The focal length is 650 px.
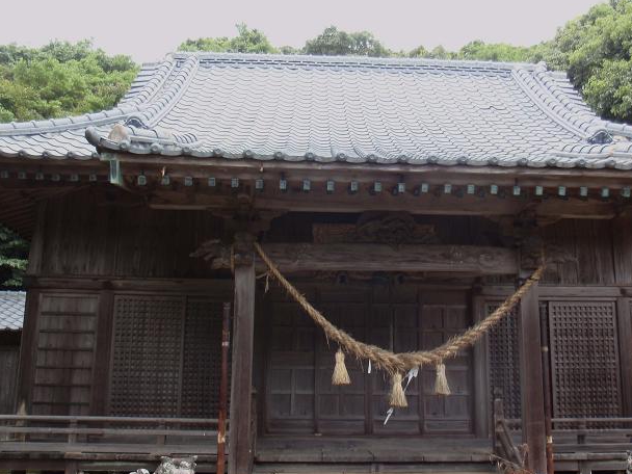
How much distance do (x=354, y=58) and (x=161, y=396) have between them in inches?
325

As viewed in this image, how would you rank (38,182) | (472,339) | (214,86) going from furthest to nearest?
(214,86) > (38,182) > (472,339)

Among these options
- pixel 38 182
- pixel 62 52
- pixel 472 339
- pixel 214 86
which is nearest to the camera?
pixel 472 339

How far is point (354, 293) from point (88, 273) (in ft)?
12.1

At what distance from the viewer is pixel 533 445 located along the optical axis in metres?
6.62

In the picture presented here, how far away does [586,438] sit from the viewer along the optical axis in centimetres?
857

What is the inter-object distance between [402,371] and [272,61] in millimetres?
8907

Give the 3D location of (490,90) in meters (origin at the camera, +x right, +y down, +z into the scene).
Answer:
(3.37, -2.83, 12.38)

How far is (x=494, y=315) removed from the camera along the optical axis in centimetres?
687

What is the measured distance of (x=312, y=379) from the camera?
9.37 m

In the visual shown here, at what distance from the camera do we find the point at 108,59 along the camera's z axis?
32.0m

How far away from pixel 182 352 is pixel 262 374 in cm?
116

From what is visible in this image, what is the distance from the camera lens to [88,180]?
774 centimetres

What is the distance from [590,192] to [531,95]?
18.9 ft

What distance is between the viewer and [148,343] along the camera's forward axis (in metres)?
8.86

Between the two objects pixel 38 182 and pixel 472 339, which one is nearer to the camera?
pixel 472 339

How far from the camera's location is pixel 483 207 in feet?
23.2

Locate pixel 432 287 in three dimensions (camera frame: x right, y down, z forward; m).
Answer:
(1.76, 0.76, 9.63)

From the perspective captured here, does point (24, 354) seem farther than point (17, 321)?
No

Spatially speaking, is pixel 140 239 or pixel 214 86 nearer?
pixel 140 239

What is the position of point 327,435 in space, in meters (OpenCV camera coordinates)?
(0.18, 2.81, 9.21)

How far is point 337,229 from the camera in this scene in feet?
25.2

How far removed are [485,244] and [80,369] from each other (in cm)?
556
